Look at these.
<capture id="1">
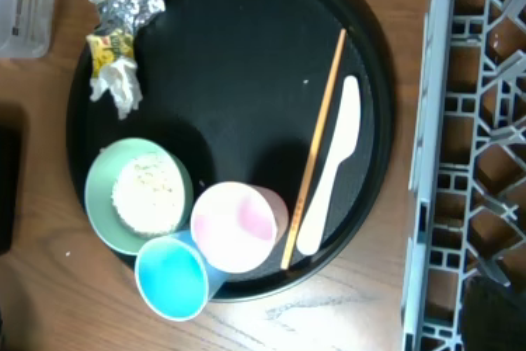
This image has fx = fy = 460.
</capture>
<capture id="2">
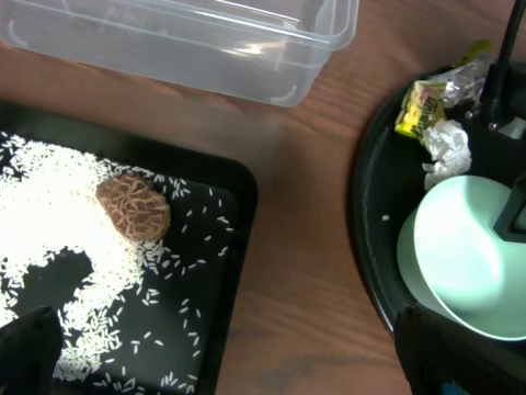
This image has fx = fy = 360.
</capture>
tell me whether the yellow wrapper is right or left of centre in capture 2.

right

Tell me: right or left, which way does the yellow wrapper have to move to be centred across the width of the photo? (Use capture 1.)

right

